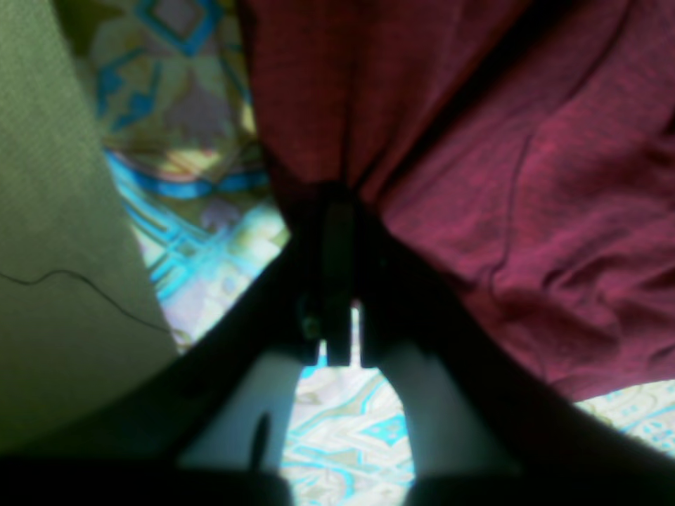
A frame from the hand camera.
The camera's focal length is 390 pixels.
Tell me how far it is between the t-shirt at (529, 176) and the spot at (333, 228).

0.067 m

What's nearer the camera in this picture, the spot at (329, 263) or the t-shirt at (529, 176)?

the spot at (329, 263)

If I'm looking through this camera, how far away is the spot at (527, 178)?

0.118 m

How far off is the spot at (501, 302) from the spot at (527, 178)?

0.052 m

